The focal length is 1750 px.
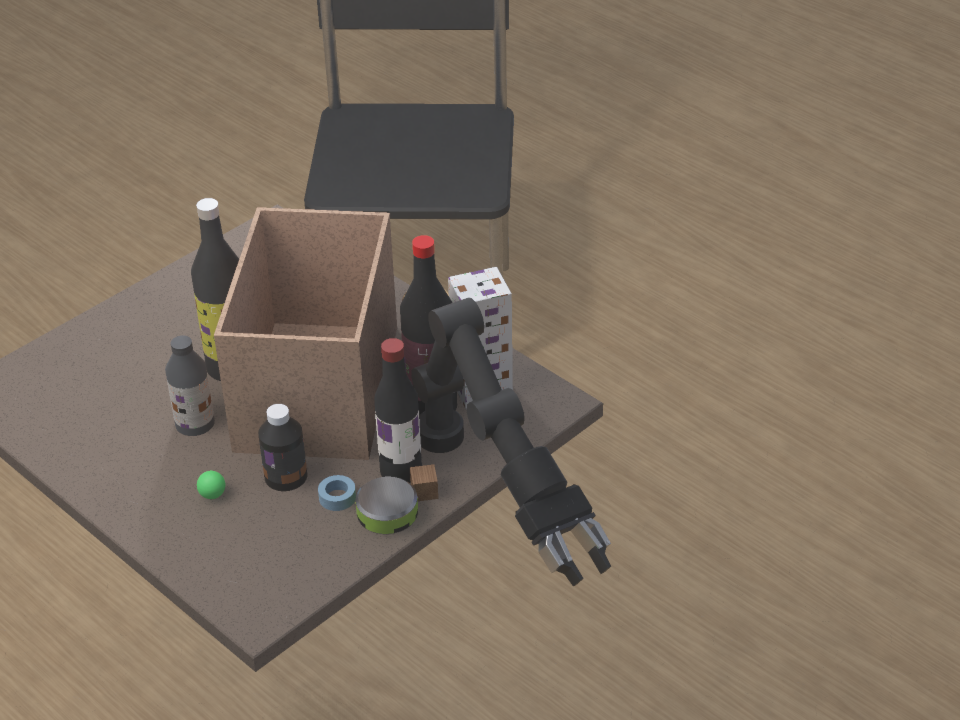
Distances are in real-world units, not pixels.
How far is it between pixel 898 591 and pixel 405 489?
1433mm

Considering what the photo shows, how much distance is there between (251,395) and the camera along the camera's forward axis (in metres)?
2.453

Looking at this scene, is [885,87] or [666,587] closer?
[666,587]

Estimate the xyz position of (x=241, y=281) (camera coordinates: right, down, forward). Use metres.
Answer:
(-0.341, -0.112, 2.505)

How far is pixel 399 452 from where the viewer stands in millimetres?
2433

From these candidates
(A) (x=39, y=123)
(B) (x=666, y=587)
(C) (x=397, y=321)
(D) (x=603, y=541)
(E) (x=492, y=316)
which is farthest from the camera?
(A) (x=39, y=123)

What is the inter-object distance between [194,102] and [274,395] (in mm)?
2623

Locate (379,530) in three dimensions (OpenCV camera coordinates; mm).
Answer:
(-137, 233, 2390)

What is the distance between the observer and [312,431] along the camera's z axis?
2.487m

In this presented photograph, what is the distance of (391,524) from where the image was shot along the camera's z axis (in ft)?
7.817

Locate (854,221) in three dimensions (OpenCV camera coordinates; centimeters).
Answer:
(94.3, -34.9, 441.1)

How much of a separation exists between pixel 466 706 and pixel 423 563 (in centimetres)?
37.5

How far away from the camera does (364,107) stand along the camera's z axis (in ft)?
13.154

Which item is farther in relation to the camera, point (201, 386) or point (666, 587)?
point (666, 587)

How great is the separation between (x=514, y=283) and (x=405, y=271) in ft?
0.892

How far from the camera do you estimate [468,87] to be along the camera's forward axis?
4934 millimetres

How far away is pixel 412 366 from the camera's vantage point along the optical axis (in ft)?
8.236

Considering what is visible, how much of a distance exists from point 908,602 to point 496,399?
4.979ft

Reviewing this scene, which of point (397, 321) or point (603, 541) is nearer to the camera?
point (603, 541)

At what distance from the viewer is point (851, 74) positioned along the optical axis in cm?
494.4

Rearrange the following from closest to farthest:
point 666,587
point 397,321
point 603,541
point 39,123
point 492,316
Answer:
point 603,541, point 492,316, point 397,321, point 666,587, point 39,123

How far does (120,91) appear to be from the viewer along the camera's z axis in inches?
195.12

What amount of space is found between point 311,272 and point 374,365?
235 millimetres
